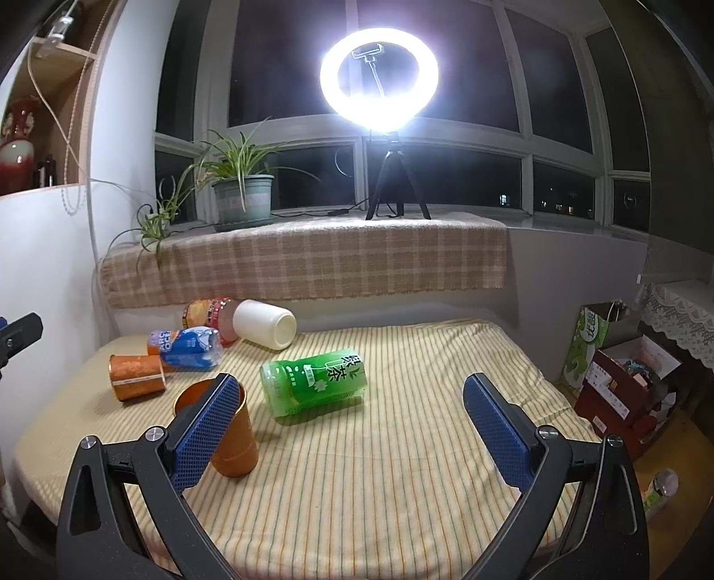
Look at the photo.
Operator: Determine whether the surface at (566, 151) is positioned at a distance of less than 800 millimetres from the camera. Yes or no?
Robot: No
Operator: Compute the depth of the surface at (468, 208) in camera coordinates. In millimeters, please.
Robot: About 1190 millimetres
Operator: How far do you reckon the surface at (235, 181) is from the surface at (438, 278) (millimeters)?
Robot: About 457 millimetres
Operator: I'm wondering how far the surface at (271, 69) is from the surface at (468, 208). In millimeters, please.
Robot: About 1177 millimetres
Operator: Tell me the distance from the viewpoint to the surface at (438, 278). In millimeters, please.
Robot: About 496 millimetres
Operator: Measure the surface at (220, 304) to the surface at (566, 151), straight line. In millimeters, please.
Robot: About 1799 millimetres
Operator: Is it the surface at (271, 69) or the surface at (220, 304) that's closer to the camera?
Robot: The surface at (220, 304)
